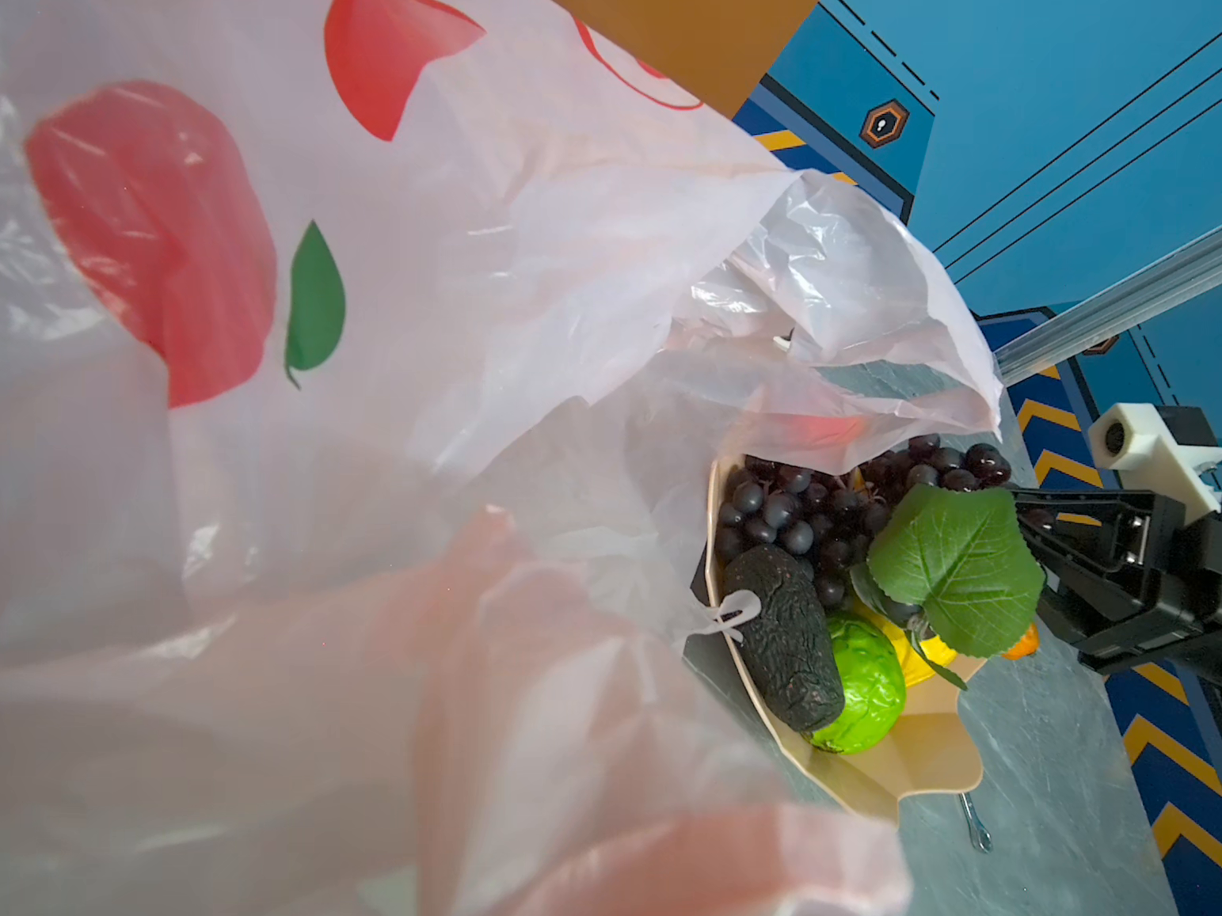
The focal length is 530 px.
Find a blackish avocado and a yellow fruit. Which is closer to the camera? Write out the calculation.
Blackish avocado: pixel (788, 650), depth ≈ 27.1 cm
Yellow fruit: pixel (915, 670), depth ≈ 32.2 cm
Compare the depths: 27.1 < 32.2
Closer: blackish avocado
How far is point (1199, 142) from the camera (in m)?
0.567
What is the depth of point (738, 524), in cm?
31.6
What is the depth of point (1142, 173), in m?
0.597
